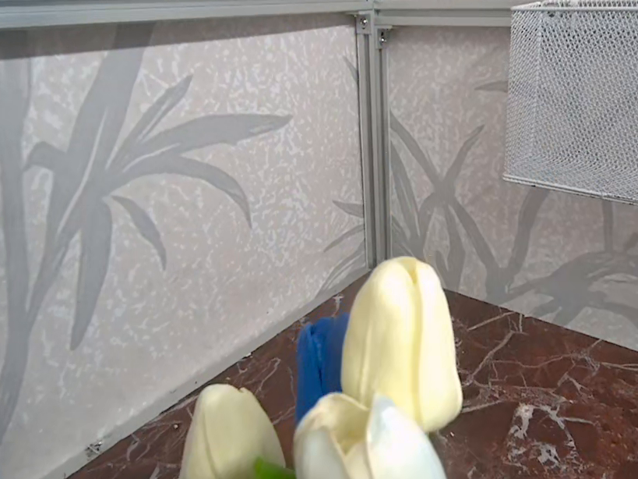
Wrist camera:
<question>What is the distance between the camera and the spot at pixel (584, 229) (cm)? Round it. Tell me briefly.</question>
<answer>From where the picture was taken, the spot at pixel (584, 229) is about 66 cm away.</answer>
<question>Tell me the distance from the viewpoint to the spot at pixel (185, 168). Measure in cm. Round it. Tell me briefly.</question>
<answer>The z-distance from the camera to the spot at pixel (185, 168) is 62 cm.</answer>
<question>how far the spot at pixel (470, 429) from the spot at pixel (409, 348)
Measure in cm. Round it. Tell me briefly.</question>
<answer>The spot at pixel (470, 429) and the spot at pixel (409, 348) are 44 cm apart.</answer>
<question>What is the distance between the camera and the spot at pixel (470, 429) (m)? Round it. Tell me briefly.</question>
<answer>The distance from the camera to the spot at pixel (470, 429) is 0.52 m.</answer>
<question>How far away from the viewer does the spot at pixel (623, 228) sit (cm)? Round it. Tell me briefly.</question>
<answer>From the viewpoint of this photo, the spot at pixel (623, 228) is 62 cm away.</answer>
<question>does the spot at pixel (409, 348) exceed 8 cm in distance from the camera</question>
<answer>Yes</answer>
